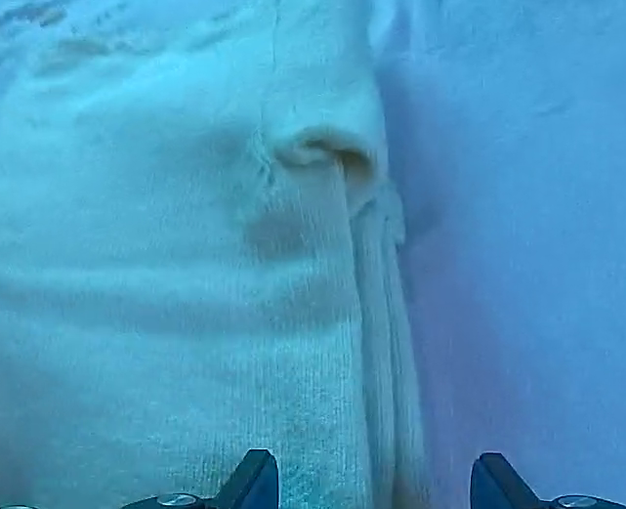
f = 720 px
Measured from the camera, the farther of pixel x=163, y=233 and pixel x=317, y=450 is pixel x=163, y=233.
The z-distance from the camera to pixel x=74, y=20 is 486 millimeters.
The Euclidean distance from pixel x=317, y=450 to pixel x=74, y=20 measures 429 millimeters.
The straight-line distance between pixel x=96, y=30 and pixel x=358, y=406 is 380 millimeters.
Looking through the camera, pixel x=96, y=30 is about 455 millimeters away.
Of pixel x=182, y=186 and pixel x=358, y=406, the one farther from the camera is pixel x=182, y=186.
